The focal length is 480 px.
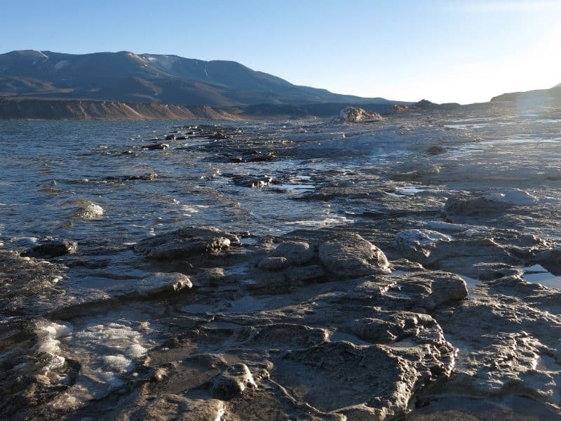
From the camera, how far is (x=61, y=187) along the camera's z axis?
42.7 feet

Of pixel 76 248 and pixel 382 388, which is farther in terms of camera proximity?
pixel 76 248

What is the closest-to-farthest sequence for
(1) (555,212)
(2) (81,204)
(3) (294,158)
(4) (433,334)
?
(4) (433,334), (1) (555,212), (2) (81,204), (3) (294,158)

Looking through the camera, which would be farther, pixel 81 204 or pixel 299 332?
pixel 81 204

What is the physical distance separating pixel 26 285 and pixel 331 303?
341 centimetres

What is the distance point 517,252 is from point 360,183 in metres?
6.73

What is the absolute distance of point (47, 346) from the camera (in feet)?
13.0

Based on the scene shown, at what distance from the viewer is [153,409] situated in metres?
2.90

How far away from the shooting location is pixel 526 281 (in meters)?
5.20

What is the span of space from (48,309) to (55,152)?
2344 cm

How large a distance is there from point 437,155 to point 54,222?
1323cm

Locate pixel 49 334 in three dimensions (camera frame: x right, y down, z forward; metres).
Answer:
(-2.02, 1.08, 4.20)

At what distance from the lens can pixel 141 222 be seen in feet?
28.4

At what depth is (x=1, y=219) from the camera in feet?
29.1

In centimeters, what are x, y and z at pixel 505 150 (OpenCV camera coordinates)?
(780, -208, 1699)

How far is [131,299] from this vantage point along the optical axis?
16.4 feet

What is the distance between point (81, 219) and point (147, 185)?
4551mm

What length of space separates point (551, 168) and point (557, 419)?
1073 cm

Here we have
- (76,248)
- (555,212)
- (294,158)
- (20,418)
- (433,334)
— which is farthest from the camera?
(294,158)

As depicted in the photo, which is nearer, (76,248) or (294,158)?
(76,248)

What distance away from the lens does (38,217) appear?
29.5 feet

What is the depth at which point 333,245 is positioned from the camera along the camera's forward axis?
6.01 m

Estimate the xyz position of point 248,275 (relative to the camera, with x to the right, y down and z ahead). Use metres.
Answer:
(-0.37, 0.76, 5.66)
